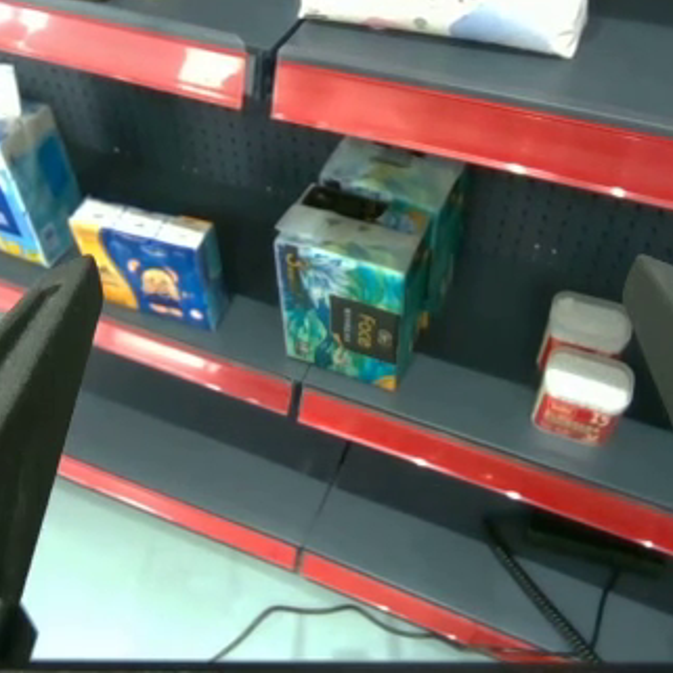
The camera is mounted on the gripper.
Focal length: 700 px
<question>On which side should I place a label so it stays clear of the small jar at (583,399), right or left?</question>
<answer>left</answer>
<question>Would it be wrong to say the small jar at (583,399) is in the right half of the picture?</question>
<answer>no</answer>
